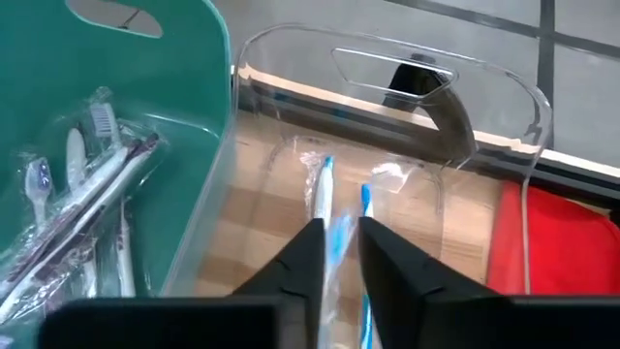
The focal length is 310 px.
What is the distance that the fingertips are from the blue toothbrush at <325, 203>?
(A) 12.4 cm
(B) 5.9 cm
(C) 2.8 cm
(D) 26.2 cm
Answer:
(A)
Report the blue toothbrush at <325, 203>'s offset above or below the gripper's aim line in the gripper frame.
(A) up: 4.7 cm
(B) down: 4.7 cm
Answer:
(B)
